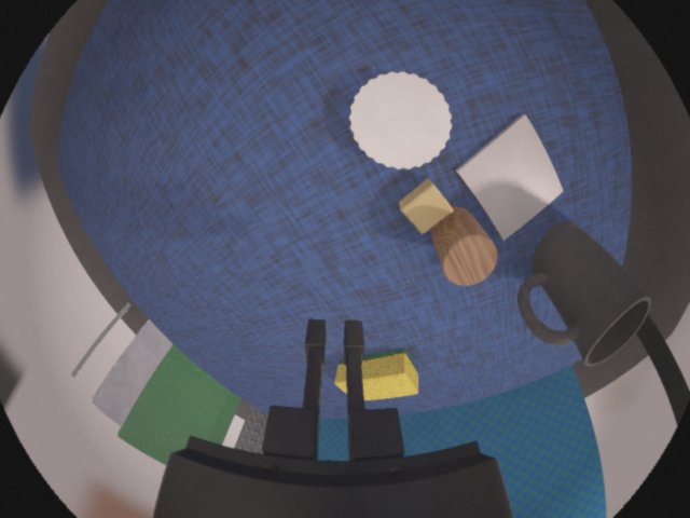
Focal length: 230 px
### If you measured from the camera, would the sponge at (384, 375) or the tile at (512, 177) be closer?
tile

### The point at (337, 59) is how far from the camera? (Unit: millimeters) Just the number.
110

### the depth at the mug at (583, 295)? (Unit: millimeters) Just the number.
93

